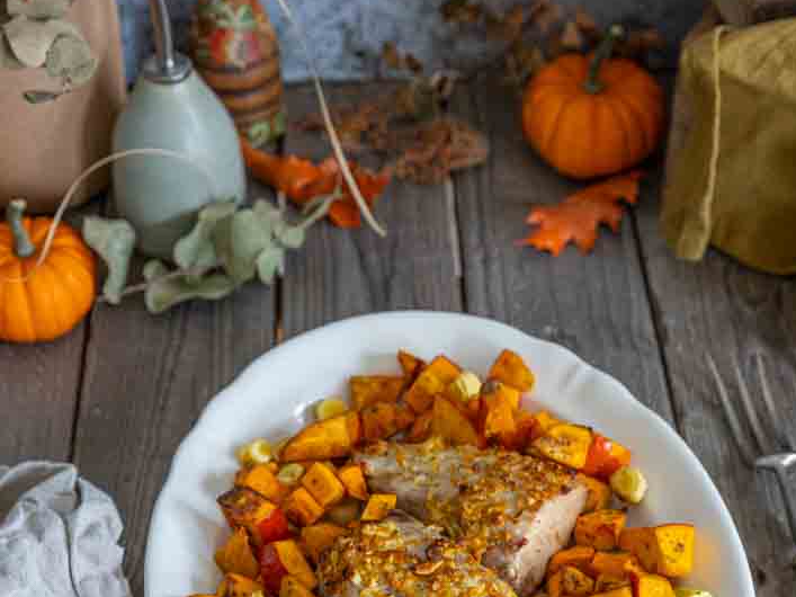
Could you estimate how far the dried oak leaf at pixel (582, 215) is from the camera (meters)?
1.38 m.
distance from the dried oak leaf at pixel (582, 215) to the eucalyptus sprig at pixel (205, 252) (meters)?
I'd say 0.26 m.
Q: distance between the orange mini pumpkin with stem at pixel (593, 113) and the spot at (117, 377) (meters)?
Close to 0.37 m.
